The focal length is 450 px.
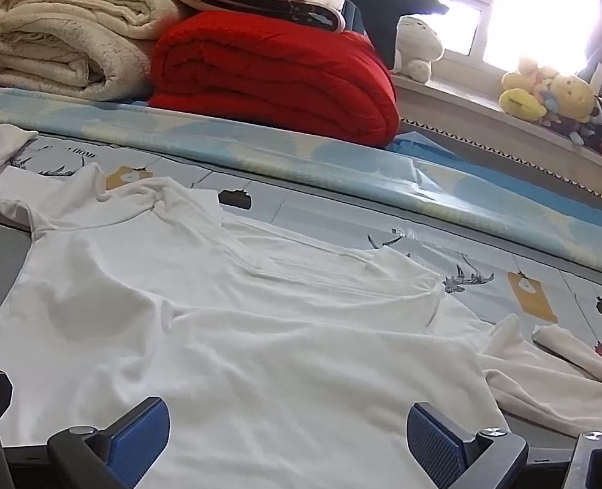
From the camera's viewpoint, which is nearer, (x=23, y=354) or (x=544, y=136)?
(x=23, y=354)

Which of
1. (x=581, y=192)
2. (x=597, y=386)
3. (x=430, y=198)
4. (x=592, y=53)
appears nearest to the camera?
(x=597, y=386)

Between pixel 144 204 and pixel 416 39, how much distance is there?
117.5cm

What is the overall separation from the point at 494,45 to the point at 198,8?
1638 mm

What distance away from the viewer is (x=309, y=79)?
3.080 feet

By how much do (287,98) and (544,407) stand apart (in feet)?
2.657

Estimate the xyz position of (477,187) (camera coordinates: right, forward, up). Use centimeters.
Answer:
(38.0, 94.5, 12.9)

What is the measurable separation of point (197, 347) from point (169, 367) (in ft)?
0.104

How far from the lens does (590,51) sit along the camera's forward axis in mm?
1628

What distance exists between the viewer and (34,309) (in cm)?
36.3

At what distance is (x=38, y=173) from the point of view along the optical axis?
63.3cm

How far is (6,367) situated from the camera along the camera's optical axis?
0.976ft

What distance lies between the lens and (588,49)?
1638 millimetres

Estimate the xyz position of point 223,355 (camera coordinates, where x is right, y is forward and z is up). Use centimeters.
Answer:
(-6.4, 36.8, -9.0)

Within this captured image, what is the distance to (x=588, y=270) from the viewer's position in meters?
0.750

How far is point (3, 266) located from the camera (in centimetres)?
41.5

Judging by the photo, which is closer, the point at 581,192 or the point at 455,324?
the point at 455,324

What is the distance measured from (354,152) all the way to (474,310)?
504 mm

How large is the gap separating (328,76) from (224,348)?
719mm

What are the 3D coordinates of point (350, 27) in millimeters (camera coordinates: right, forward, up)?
(133, 1143, 586)

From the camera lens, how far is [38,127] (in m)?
0.804

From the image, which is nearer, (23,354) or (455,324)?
(23,354)

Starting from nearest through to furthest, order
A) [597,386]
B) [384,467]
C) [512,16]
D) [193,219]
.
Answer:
1. [384,467]
2. [597,386]
3. [193,219]
4. [512,16]
